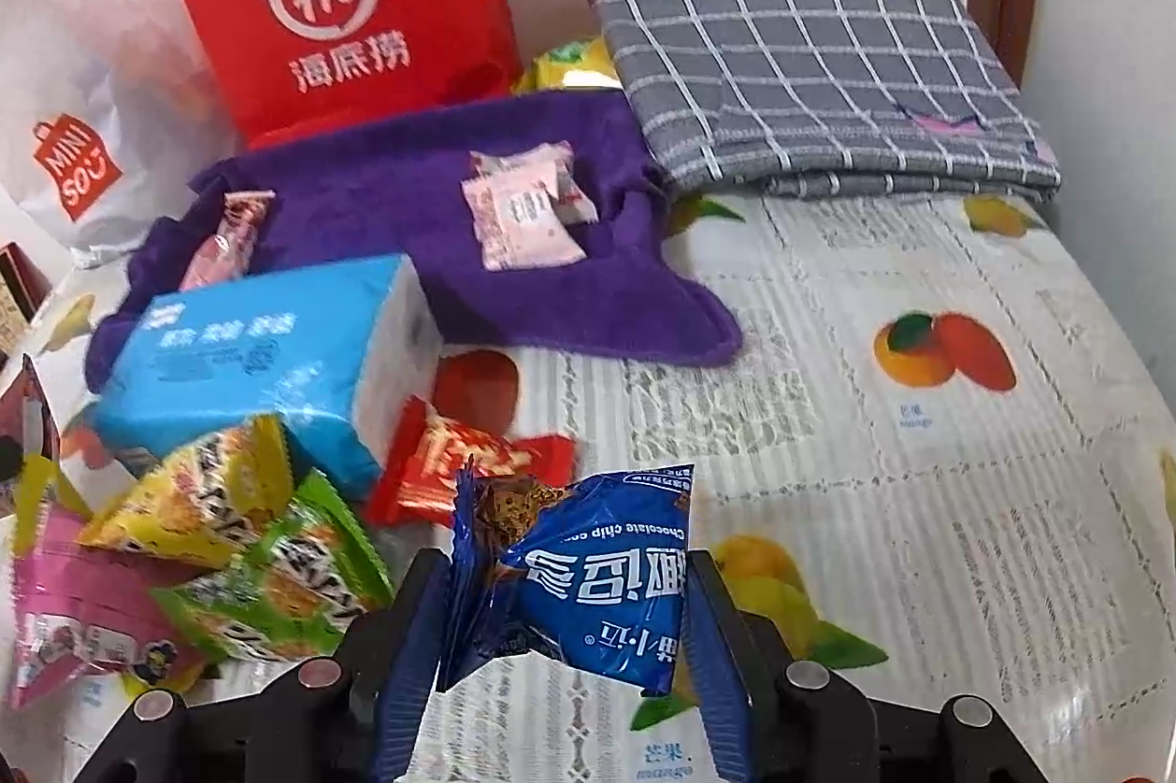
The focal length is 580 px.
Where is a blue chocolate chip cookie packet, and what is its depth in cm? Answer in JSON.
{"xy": [600, 576], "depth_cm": 10.4}
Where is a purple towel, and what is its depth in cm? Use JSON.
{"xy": [403, 202], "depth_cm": 35.2}
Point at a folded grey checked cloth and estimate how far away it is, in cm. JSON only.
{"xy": [823, 71], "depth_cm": 33.4}
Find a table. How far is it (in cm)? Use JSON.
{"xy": [972, 529], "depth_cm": 18.0}
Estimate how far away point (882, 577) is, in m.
0.18
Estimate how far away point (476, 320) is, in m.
0.26
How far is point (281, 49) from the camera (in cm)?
32.3
